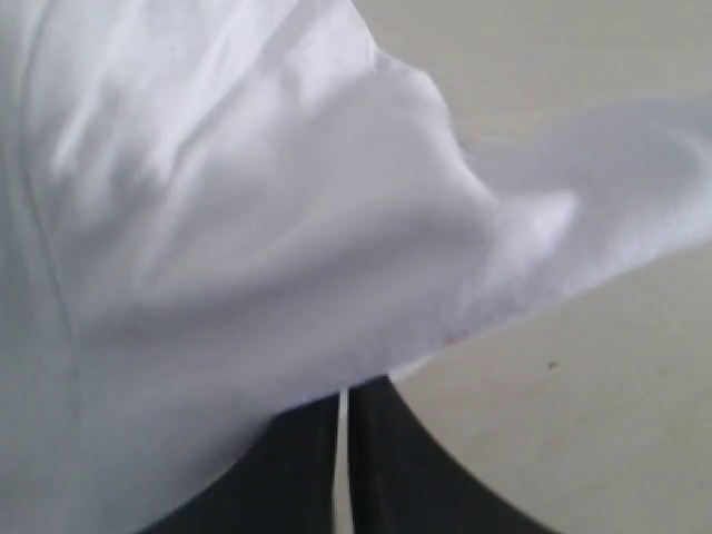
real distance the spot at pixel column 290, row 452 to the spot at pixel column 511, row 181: 11.4 cm
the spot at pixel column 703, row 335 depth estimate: 17.9 cm
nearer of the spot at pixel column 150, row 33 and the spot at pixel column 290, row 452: the spot at pixel column 290, row 452
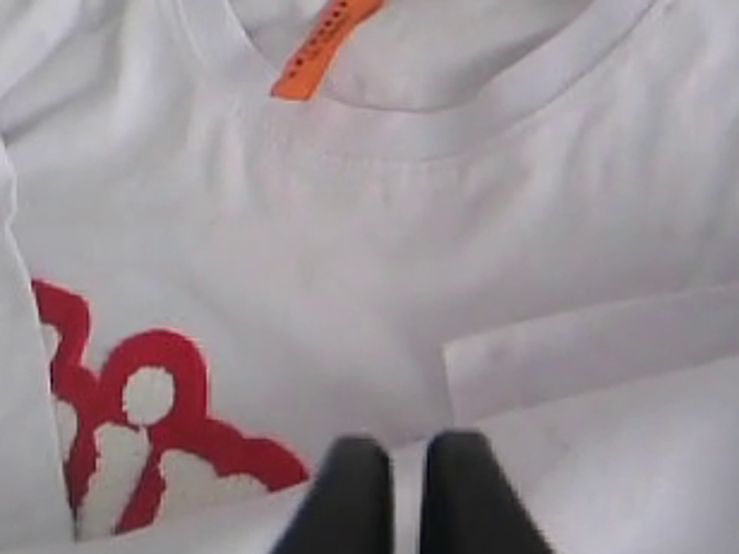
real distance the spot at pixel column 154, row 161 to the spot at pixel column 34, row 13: 8.3 cm
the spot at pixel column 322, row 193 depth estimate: 36.2 cm
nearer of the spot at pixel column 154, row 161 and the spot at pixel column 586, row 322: the spot at pixel column 586, row 322
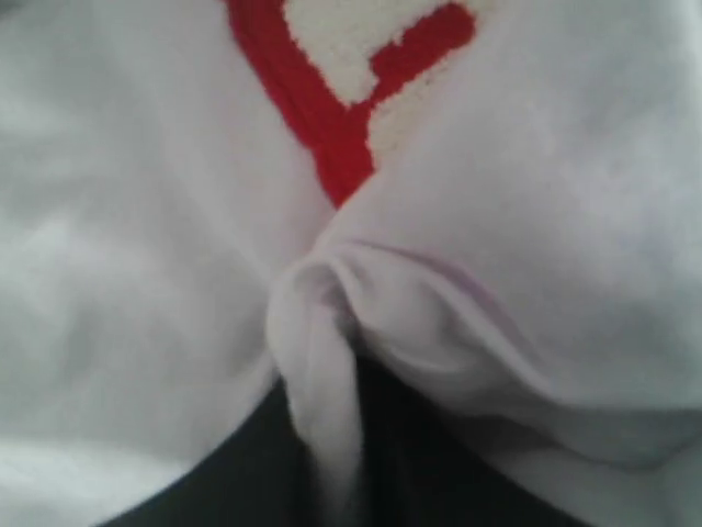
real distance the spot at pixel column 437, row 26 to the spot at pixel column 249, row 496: 9.5 cm
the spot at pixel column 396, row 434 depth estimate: 8.2 cm
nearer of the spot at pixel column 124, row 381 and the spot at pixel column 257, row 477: the spot at pixel column 257, row 477
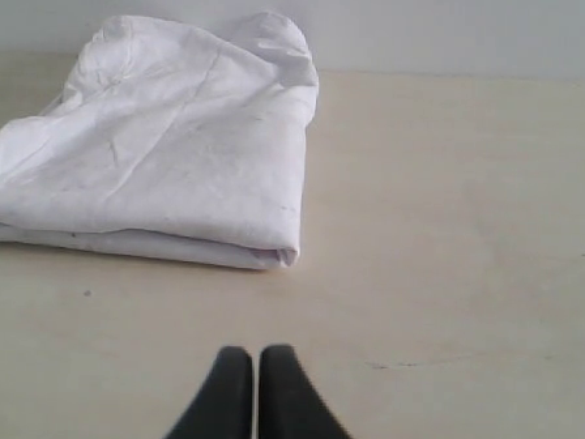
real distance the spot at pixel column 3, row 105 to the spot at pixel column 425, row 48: 40.5 cm
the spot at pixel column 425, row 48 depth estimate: 64.5 cm
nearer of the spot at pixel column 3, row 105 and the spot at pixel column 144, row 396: the spot at pixel column 144, row 396
